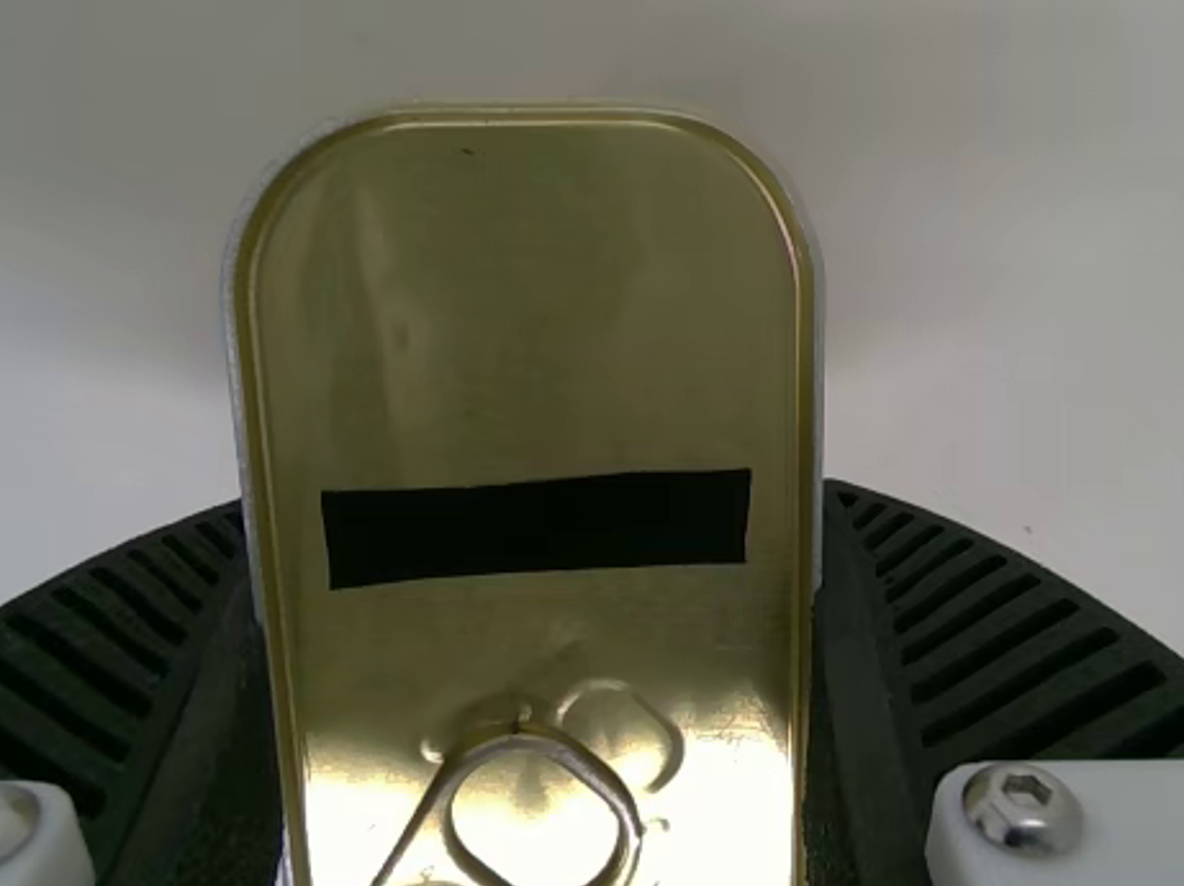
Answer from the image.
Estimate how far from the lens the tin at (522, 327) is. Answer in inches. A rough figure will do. Around 4 in
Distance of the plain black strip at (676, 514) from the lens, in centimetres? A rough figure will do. Around 10 cm
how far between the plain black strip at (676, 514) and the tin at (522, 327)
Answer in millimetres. Around 23 mm
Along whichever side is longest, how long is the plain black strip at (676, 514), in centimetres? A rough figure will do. Around 4 cm
